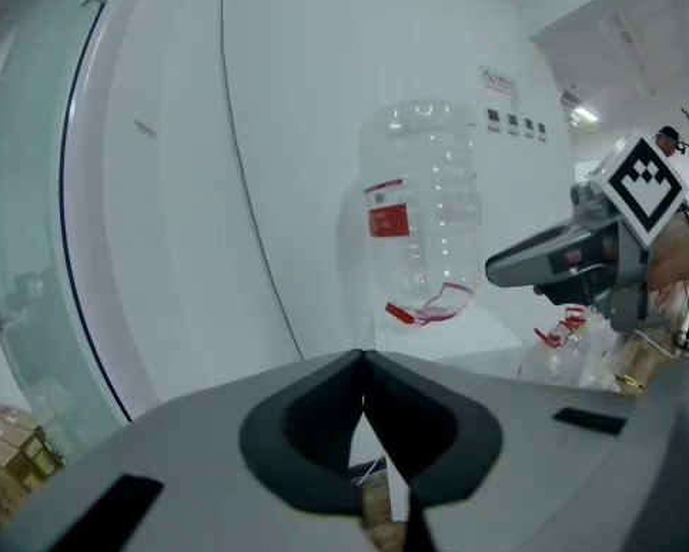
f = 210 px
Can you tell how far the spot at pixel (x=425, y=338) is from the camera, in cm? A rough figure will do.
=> Approx. 42 cm.
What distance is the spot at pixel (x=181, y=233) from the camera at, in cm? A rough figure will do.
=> Approx. 47 cm.
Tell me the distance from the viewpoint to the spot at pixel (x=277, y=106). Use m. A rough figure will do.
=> Approx. 0.45 m.
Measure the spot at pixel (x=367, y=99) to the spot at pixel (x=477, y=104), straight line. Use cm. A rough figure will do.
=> Approx. 46 cm.
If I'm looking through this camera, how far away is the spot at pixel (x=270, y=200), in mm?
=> Approx. 508 mm.
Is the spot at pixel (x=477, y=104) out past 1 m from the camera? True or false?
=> False.
